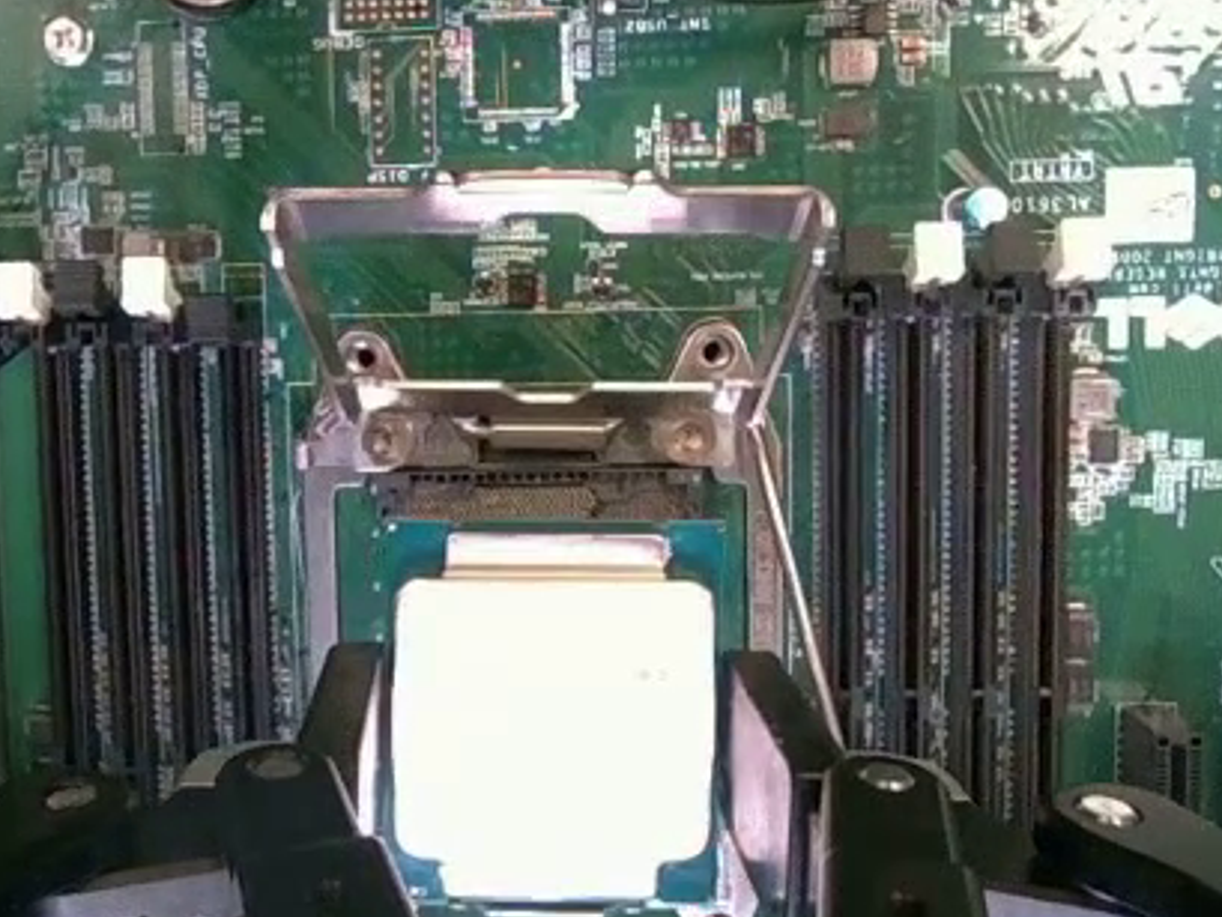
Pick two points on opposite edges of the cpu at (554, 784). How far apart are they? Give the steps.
Actual size ≈ 3.8 cm
Endpoints: (554, 577), (554, 900)
Size in pixels = 900 − 577 = 323 px
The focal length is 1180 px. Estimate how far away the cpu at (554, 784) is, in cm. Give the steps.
Distance = focal length × actual size ÷ size in pixels = 1180 × 3.8 ÷ 323 = 13.9 cm
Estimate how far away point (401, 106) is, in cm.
18.9
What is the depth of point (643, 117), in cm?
18.6
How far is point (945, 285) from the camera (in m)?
0.17
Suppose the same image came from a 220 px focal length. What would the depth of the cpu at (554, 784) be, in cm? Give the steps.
Distance = focal length × actual size ÷ size in pixels = 220 × 3.8 ÷ 323 = 2.6 cm
